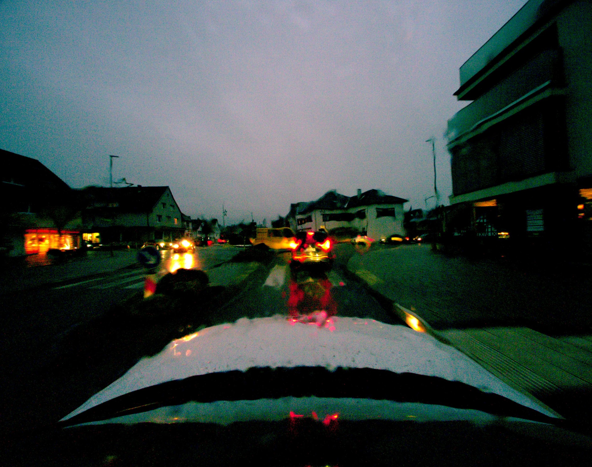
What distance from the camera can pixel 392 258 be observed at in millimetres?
10940

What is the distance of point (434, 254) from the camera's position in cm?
1328

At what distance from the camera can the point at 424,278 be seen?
6678mm

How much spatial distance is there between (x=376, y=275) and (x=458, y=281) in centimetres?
239

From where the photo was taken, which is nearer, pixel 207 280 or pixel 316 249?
pixel 207 280

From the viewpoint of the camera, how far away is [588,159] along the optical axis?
7536mm

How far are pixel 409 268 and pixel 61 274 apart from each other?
13.9m

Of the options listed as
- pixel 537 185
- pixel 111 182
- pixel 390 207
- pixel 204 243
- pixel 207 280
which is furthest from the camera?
pixel 390 207

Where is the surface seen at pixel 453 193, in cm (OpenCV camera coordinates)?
(881, -222, 1272)

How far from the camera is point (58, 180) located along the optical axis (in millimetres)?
28901

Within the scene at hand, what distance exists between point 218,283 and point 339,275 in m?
4.07

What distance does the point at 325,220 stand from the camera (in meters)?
48.6

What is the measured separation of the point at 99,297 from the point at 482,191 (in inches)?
606

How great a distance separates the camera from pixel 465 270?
7184mm

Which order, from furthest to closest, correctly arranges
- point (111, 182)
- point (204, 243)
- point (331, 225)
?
point (331, 225), point (204, 243), point (111, 182)

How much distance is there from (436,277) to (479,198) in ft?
24.2

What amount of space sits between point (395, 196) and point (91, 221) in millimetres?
57741

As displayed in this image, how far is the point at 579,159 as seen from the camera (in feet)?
25.4

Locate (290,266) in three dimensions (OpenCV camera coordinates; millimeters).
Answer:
(-420, 1404, 9258)

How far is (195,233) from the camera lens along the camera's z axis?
67.8 metres

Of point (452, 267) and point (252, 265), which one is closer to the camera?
point (452, 267)

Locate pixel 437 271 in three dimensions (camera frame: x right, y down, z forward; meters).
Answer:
(4.66, 1.30, 7.49)

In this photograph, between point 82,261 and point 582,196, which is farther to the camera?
point 82,261
